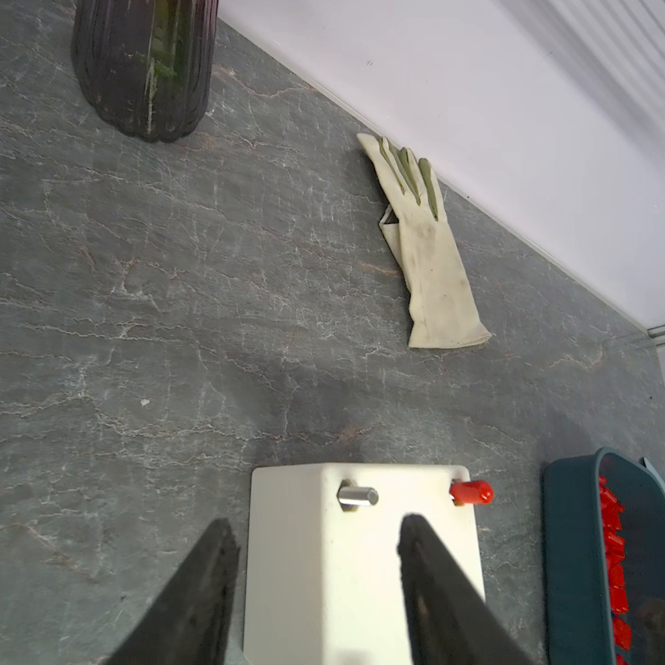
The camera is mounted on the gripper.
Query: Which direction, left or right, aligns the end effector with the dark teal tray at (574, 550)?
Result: Hmm, right.
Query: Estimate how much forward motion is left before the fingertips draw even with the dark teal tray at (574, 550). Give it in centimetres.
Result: 17.6 cm more.
